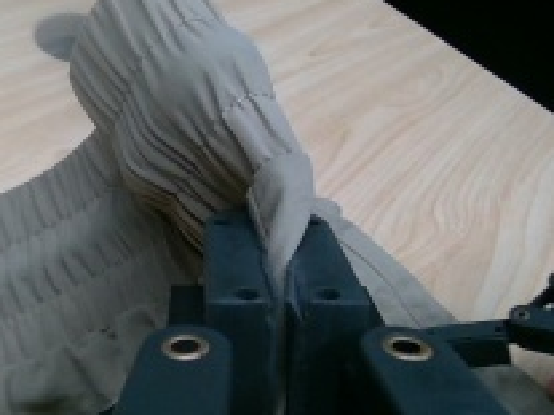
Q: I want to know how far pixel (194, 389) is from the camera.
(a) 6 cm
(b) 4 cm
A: a
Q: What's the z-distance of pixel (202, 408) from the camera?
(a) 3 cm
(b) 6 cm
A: b
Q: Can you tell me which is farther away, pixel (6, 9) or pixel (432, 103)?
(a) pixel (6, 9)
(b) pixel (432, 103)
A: b
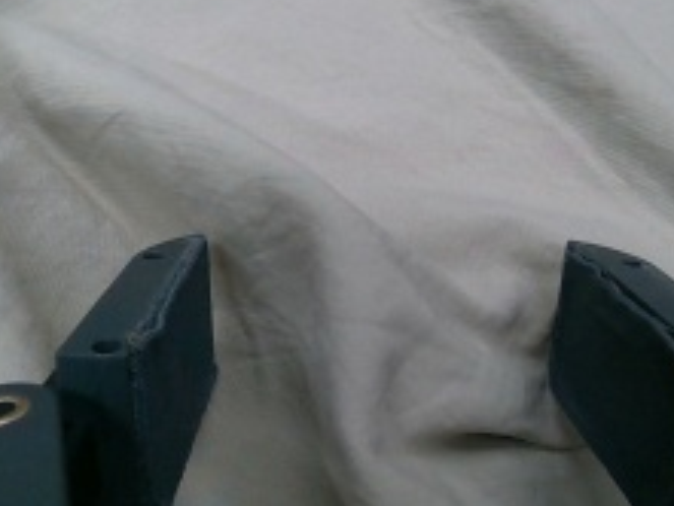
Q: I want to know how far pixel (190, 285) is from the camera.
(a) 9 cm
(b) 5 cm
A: a
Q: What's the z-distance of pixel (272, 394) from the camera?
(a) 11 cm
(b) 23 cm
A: a
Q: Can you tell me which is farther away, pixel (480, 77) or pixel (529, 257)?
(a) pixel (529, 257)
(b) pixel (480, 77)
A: b
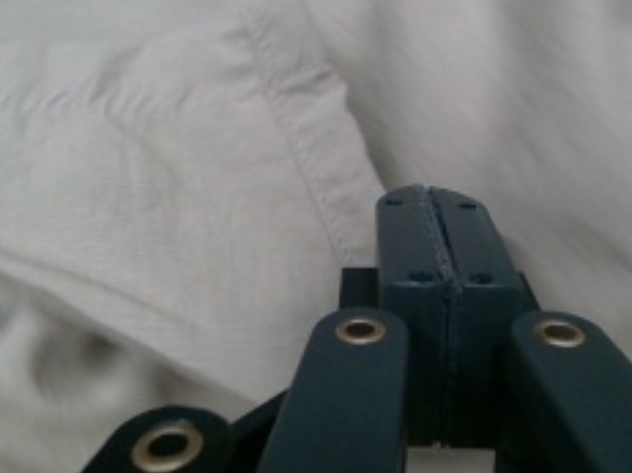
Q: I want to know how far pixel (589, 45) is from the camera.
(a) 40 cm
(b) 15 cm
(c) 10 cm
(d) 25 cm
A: b
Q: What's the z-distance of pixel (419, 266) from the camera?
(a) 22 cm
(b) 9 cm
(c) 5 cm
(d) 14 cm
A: b
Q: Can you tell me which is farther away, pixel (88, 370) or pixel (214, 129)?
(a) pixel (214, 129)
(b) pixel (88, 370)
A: a
